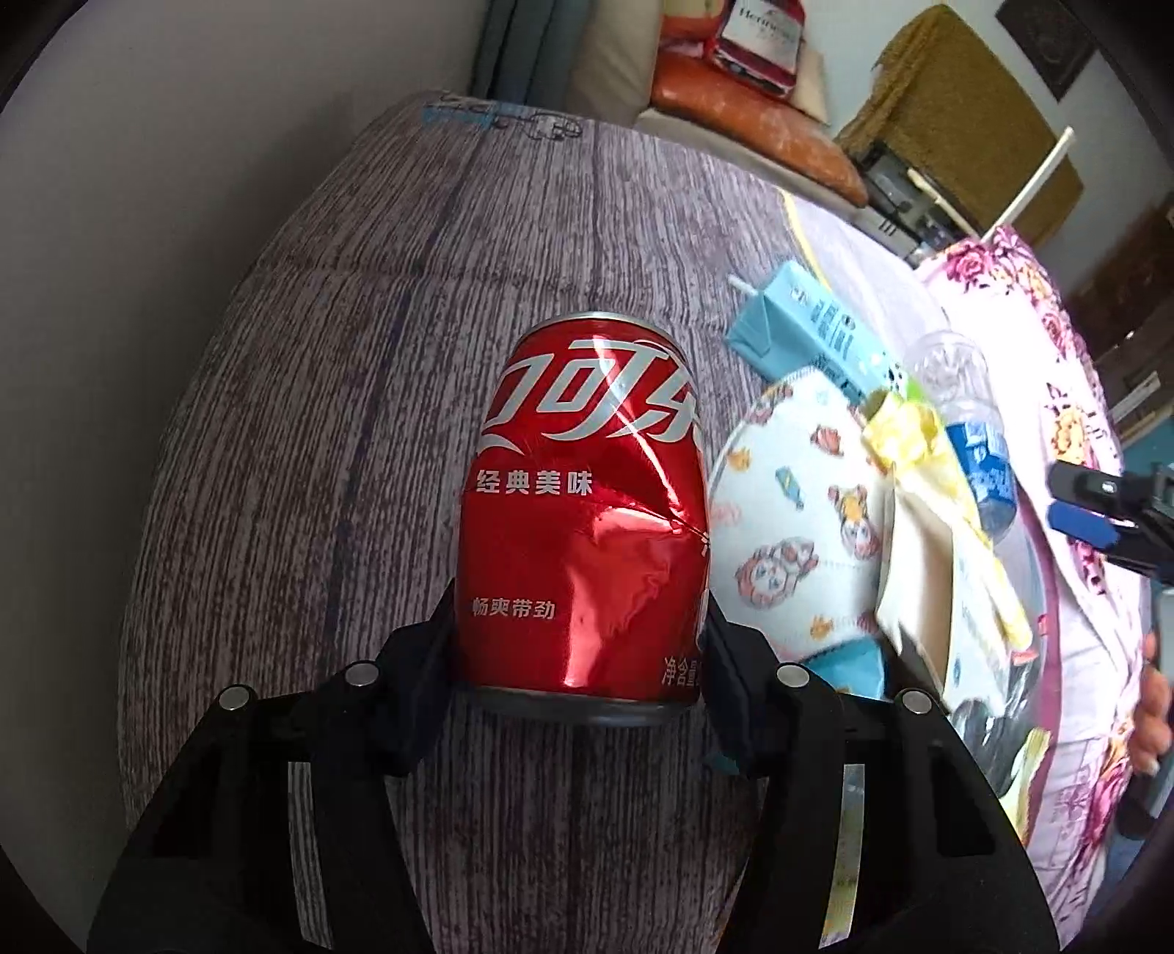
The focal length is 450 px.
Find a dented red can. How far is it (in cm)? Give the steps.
Pixel: (584, 514)
Endpoints: (460, 509), (707, 525)
Span in pixels = √((707 - 460)² + (525 - 509)²) = 248 px
True span ≈ 5.2 cm
Depth = focal length · true span / span in pixels = 450 · 5.2 / 248 = 9.4 cm
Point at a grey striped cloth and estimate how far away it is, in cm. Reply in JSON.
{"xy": [294, 456], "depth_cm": 13.1}
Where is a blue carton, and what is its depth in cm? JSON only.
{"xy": [815, 331], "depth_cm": 17.1}
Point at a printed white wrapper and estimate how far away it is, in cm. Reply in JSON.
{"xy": [797, 529], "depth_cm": 13.1}
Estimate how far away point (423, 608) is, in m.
0.126
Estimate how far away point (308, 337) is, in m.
0.148
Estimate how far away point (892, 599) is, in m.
0.106
